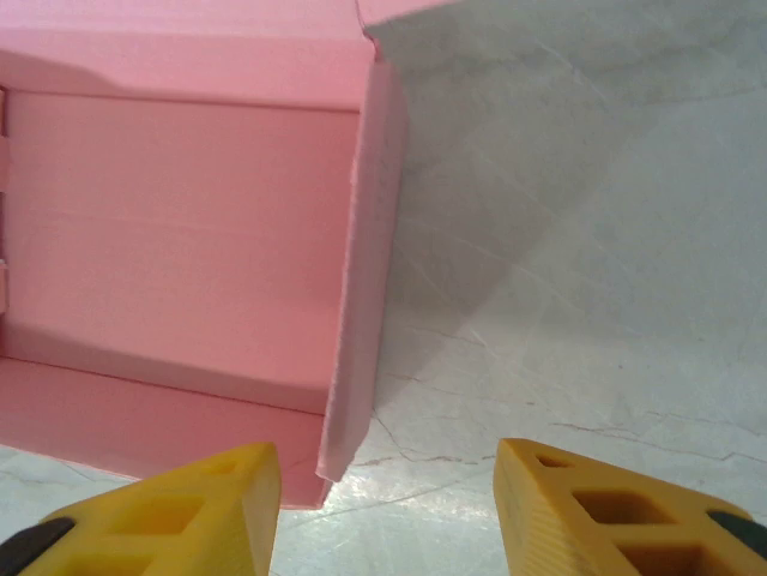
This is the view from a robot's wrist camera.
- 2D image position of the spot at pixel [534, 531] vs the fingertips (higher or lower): lower
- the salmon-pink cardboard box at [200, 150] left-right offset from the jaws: 62 mm to the left
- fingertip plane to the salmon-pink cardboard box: 95 mm
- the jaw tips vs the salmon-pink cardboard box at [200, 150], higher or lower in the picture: lower
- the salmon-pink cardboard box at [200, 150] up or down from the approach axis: up
